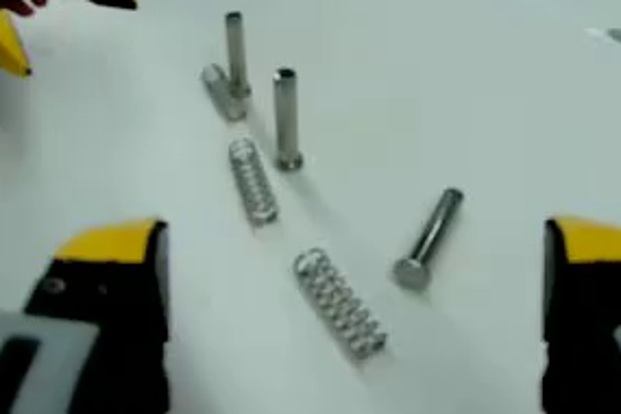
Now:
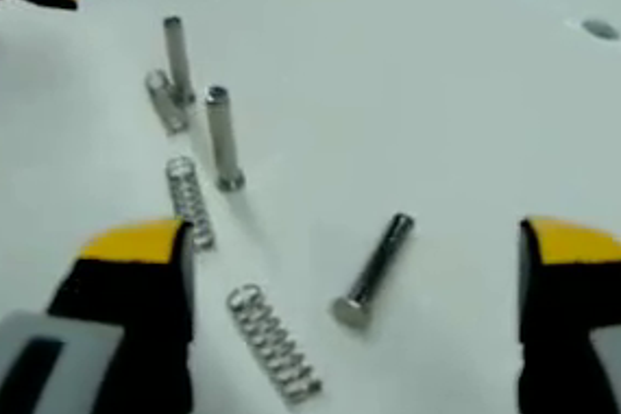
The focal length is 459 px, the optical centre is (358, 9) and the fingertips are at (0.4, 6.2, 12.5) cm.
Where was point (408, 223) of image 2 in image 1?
[458, 197]
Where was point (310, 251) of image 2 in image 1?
[368, 222]
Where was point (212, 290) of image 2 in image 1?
[274, 257]
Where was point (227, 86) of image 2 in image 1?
[293, 69]
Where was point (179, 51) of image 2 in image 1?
[238, 45]
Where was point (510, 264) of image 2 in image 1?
[537, 262]
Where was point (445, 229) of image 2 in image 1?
[485, 212]
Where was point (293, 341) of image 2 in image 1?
[358, 298]
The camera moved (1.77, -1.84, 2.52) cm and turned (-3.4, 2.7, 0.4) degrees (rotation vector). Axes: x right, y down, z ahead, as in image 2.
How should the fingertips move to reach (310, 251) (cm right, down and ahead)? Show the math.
In image 1: (368, 222)
Lens distortion: too large to triangulate
Estimated depth ≈ 18.6 cm
Right of the camera ≈ -2.2 cm
Down from the camera ≈ 10.9 cm
Offset = (right, down, depth) - fingertips = (-2.2, 10.9, 18.6) - (0.4, 6.2, 12.5) = (-2.6, 4.7, 6.1) cm
Between the fingers? no
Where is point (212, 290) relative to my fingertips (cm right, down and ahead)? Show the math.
In image 1: (274, 257)
Lens distortion: too large to triangulate
Estimated depth ≈ 16.1 cm
Right of the camera ≈ -6.2 cm
Down from the camera ≈ 11.9 cm
Offset = (right, down, depth) - fingertips = (-6.2, 11.9, 16.1) - (0.4, 6.2, 12.5) = (-6.6, 5.7, 3.6) cm
Between the fingers? no
